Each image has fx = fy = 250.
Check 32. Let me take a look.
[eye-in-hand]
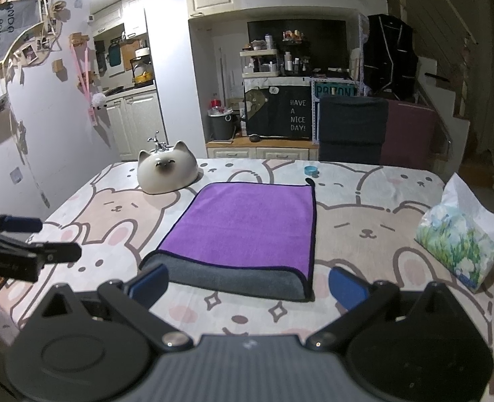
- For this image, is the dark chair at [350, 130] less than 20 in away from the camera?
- no
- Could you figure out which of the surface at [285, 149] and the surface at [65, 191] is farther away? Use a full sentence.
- For the surface at [285, 149] versus the surface at [65, 191], the deeper object is the surface at [285, 149].
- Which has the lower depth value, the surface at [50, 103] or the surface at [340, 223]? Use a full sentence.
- Comparing how far the surface at [50, 103] and the surface at [340, 223] are from the camera, the nearer is the surface at [340, 223].
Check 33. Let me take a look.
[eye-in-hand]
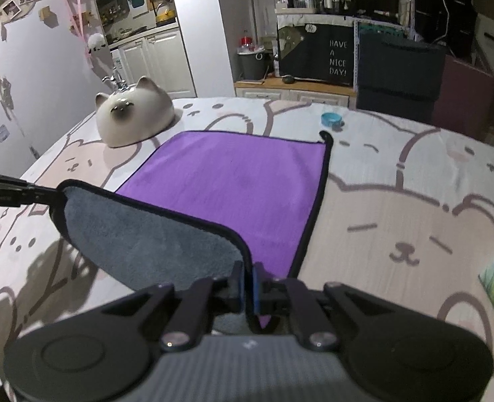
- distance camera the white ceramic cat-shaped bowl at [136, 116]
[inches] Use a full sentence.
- Looking through the camera, the white ceramic cat-shaped bowl at [136, 116] is about 17.2 in away.
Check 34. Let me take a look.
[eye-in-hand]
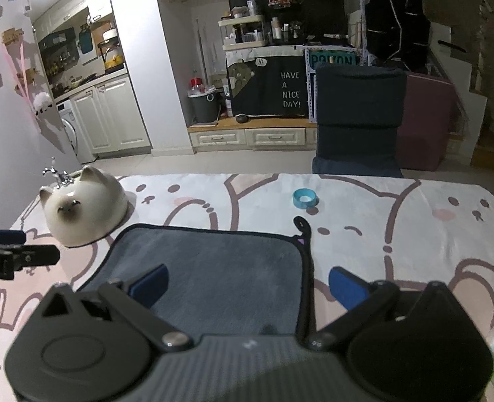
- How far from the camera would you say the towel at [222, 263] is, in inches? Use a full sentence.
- The towel at [222, 263] appears at a camera distance of 12.3 in.
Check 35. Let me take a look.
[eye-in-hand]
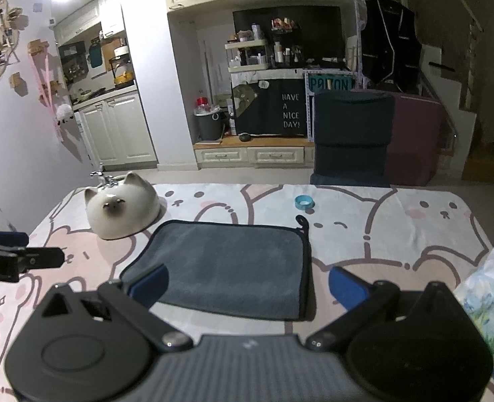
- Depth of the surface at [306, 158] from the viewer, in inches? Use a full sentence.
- From where the picture was taken, the surface at [306, 158] is about 82.2 in away.
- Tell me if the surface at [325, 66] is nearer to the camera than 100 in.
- yes
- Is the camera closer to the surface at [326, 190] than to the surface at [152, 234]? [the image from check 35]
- no
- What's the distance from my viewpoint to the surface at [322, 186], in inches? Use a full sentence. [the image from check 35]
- Looking through the camera, the surface at [322, 186] is about 22.2 in away.
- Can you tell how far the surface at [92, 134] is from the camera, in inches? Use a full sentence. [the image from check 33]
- The surface at [92, 134] has a depth from the camera of 22.4 in.
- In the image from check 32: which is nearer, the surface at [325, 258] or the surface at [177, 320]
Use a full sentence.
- Of the surface at [325, 258] and the surface at [177, 320], the shallower in depth is the surface at [177, 320].
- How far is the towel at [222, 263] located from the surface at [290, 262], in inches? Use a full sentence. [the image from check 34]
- The towel at [222, 263] and the surface at [290, 262] are 3.4 in apart.
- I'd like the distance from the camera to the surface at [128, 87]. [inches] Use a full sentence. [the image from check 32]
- Along the camera's viewing axis, the surface at [128, 87] is 101.8 in out.
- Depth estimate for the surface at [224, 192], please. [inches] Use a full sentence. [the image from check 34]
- The photo places the surface at [224, 192] at a depth of 17.4 in.
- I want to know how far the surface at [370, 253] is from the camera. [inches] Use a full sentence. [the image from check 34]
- From where the picture was taken, the surface at [370, 253] is about 11.8 in away.
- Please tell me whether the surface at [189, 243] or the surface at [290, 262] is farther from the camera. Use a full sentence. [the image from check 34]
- For the surface at [189, 243] versus the surface at [290, 262], the deeper object is the surface at [189, 243].
